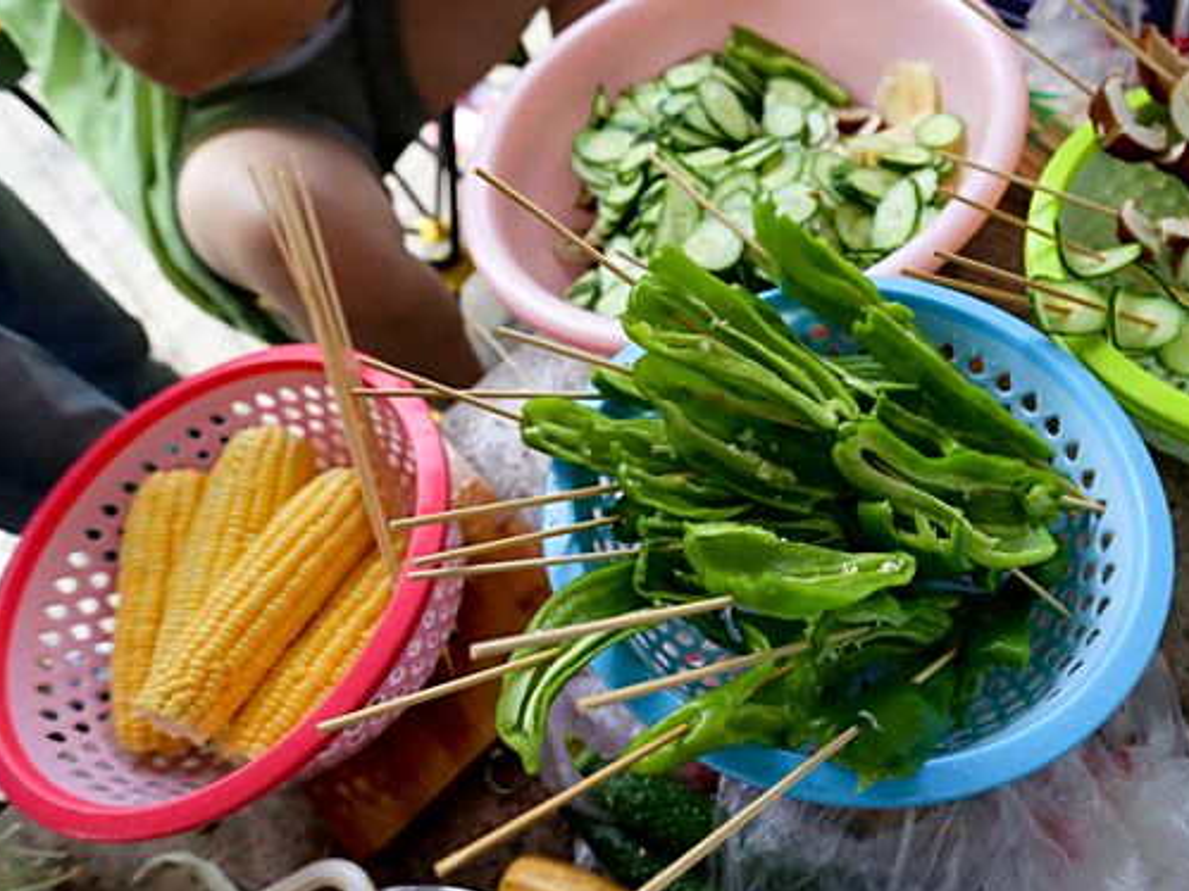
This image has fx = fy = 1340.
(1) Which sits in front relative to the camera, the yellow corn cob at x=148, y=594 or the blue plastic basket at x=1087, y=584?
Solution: the blue plastic basket
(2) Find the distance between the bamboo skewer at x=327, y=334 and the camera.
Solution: 26.1 inches
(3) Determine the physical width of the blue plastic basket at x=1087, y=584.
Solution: 10.1 inches
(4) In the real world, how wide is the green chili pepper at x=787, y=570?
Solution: 1.1 inches
